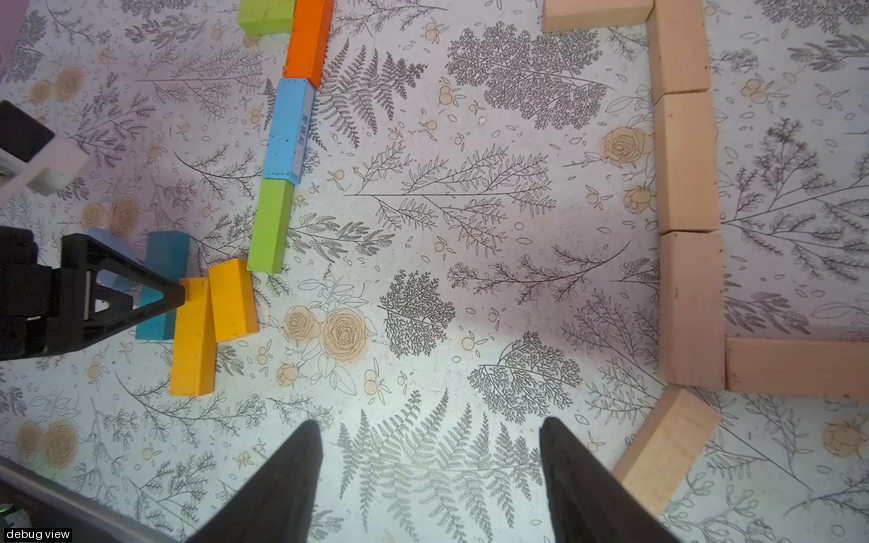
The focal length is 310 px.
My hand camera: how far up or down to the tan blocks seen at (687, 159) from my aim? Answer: 5.6 centimetres up.
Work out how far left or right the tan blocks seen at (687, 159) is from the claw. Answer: 17.0 centimetres right.
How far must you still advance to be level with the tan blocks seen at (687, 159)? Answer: 15.0 centimetres.
